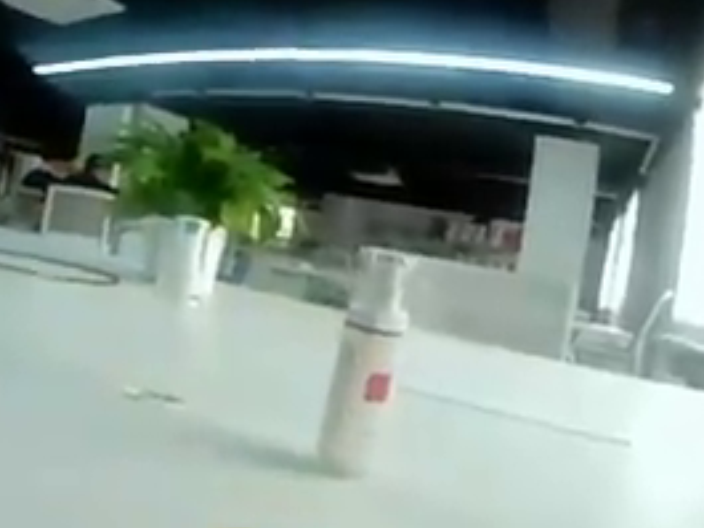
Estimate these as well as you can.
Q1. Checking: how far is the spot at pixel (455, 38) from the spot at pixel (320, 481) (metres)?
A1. roughly 3.83 m

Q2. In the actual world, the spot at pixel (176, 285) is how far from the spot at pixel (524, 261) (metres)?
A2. Roughly 4.47 m.

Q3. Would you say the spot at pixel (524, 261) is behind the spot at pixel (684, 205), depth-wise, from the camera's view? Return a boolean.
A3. true

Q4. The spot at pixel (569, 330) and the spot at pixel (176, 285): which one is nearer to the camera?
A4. The spot at pixel (176, 285).

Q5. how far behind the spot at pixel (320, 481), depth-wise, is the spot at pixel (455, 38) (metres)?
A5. The gap is 3.37 m.

